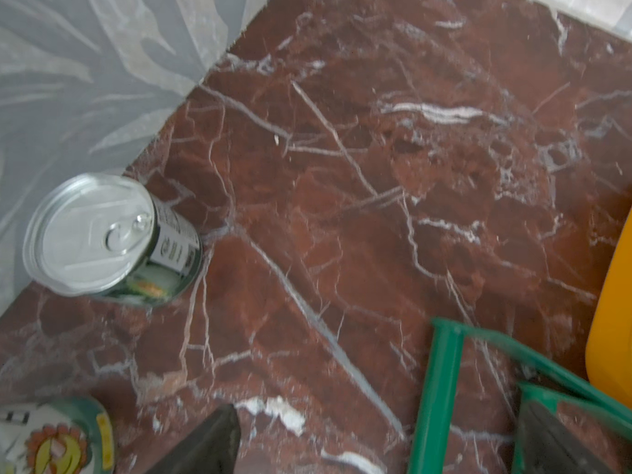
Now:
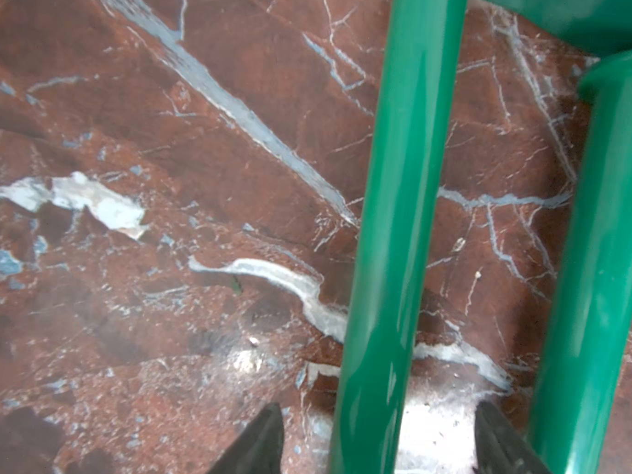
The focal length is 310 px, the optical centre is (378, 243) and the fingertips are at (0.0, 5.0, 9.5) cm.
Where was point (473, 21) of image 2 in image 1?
[467, 344]
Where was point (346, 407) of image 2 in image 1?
out of view
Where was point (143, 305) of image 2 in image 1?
[293, 473]
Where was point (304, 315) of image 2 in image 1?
out of view
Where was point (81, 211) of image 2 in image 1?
[276, 416]
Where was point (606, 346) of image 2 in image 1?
out of view
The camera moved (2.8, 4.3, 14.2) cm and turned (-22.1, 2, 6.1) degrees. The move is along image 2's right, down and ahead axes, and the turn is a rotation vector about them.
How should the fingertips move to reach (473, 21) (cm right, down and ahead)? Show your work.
In image 1: (467, 344)
Lens distortion: small, but non-square pixels can throw off triangulation
Estimated depth ~ 11.0 cm
Right of the camera ~ 3.4 cm
Down from the camera ~ -7.4 cm
From the fingertips = (right, down, depth) - fingertips = (3.4, -7.4, 11.0) - (0.0, 5.0, 9.5) = (3.4, -12.4, 1.5) cm
Is that point where the fingertips would close? no
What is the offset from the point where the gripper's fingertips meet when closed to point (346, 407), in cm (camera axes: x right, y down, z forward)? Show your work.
In image 1: out of view, so can't triangulate
Estimated depth ~ 9.5 cm
Right of the camera ~ -1.0 cm
Down from the camera ~ 4.7 cm
From the fingertips = (right, down, depth) - fingertips = (-1.0, 4.7, 9.5) - (0.0, 5.0, 9.5) = (-1.0, -0.3, 0.0) cm
Is that point where the fingertips would close? yes
